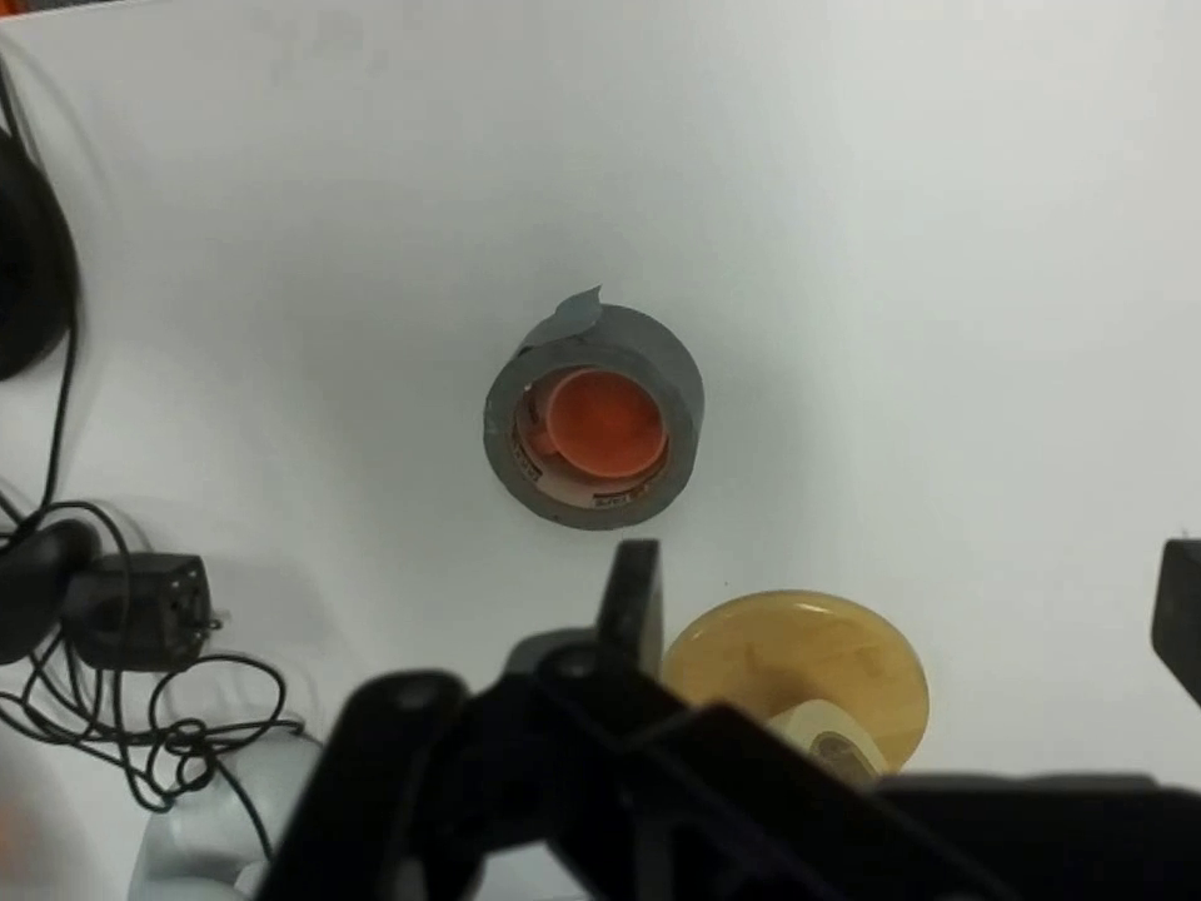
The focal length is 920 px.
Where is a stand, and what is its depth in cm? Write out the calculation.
Position in the image: (830, 632)
Endpoints: (700, 616), (926, 728)
Span in the image = √((926 − 700)² + (728 − 616)²) = 252 px
Physical span ≈ 15.4 cm
Distance from the camera = focal length × physical span / span in the image = 920 × 15.4 / 252 = 56.2 cm
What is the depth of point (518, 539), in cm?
52.6
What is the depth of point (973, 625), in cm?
53.1
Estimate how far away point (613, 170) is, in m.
0.43
